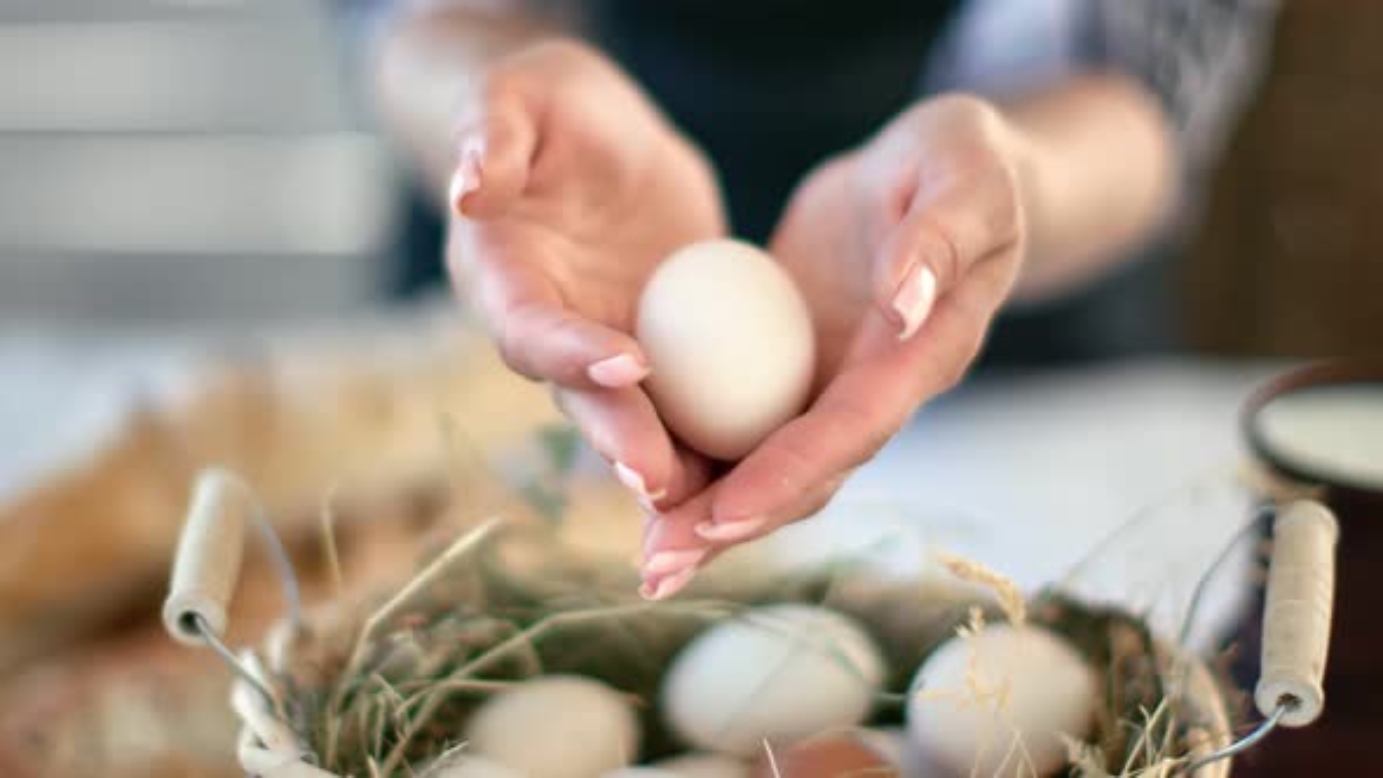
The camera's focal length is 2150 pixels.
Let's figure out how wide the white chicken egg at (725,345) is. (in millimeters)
Looks like 43 mm.
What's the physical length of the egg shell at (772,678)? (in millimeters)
Maybe 53 mm.
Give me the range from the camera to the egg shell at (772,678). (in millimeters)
About 510 mm from the camera.
